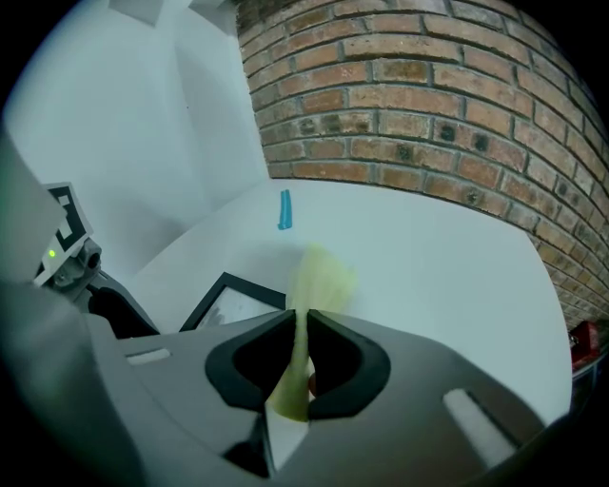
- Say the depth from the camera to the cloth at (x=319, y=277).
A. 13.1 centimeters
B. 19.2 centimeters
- A.
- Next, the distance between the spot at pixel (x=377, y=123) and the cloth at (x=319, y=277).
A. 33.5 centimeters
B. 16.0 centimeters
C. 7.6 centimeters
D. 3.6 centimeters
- A.
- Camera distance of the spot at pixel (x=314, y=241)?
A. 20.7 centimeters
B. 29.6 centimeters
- A.
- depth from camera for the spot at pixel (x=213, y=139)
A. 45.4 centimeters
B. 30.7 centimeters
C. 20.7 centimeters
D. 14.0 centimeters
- B.
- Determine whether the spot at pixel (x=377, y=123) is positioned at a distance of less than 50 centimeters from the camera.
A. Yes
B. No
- A.
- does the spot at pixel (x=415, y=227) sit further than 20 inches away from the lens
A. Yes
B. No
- B.
